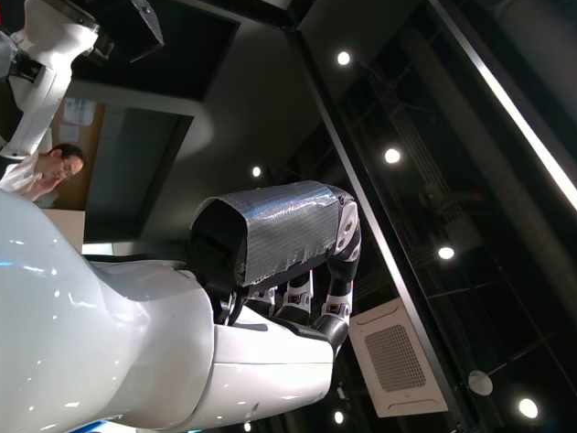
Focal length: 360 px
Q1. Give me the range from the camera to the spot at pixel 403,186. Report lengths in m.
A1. 3.39 m

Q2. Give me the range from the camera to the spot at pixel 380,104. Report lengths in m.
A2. 3.56 m

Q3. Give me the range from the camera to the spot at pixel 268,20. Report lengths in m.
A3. 0.98 m

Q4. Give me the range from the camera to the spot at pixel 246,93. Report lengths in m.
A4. 3.48 m

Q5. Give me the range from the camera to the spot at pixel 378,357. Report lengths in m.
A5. 3.03 m

